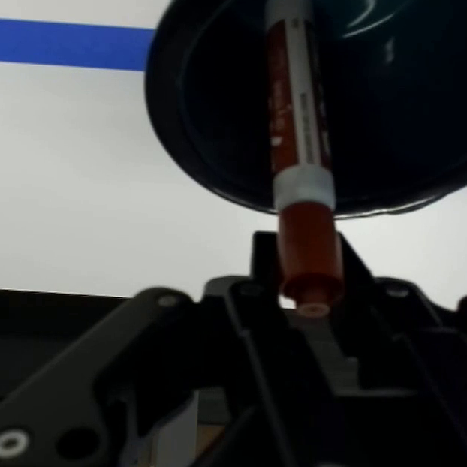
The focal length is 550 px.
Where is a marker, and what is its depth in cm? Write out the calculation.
Location: (297, 100)
Endpoints: (270, 155), (328, 150)
Span in the image = sqrt((328 - 270)**2 + (155 - 150)**2) = 58 px
True span ~ 1.6 cm
Depth = focal length * true span / span in the image = 550 * 1.6 / 58 = 15.2 cm
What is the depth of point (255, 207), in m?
0.18
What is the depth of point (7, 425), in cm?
8.7
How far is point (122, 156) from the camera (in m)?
0.30
